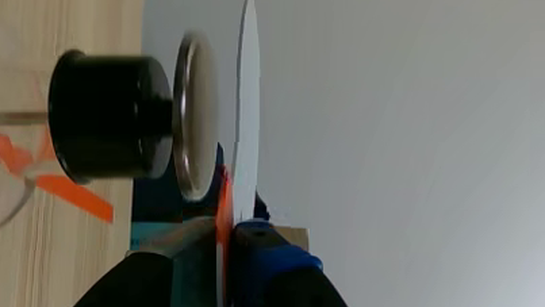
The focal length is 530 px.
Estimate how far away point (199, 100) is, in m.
0.158
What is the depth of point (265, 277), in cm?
10.4
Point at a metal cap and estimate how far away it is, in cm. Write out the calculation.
Pixel: (195, 85)
Opposite edges: (194, 33), (194, 200)
Apparent size = 200 − 33 = 167 px
Physical size ≈ 4.9 cm
Depth = focal length × physical size / apparent size = 530 × 4.9 / 167 = 15.6 cm
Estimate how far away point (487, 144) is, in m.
1.105
